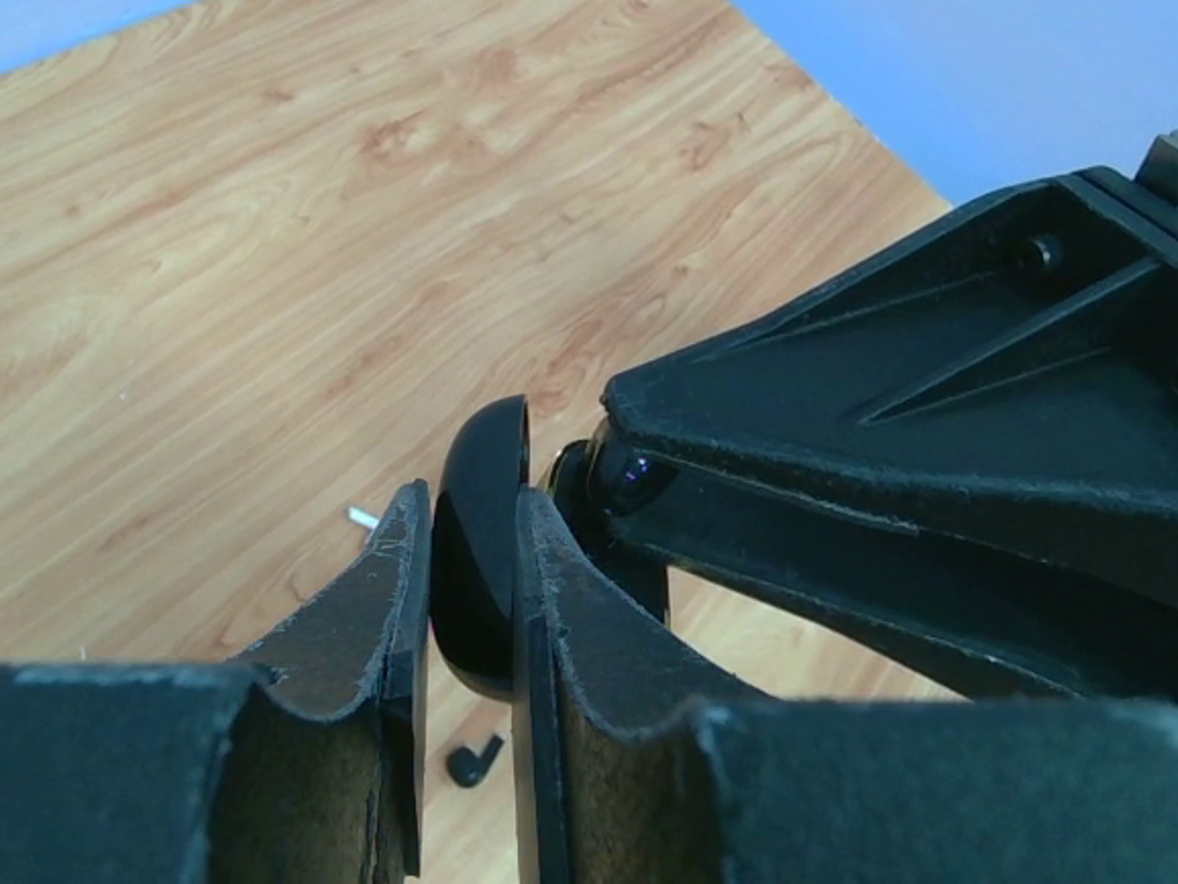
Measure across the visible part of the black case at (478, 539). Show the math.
Physical size ≈ 4.6 cm
Opposite edges: (469, 687), (487, 404)
Apparent size = sqrt((487 - 469)^2 + (687 - 404)^2) = 284 px
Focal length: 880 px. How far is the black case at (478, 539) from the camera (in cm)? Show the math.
Distance = focal length * physical size / apparent size = 880 * 4.6 / 284 = 14.3 cm
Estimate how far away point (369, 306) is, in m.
0.499
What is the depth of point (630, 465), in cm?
15.4
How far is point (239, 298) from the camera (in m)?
0.476
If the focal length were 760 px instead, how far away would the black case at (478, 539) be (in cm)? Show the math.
Distance = focal length * physical size / apparent size = 760 * 4.6 / 284 = 12.3 cm
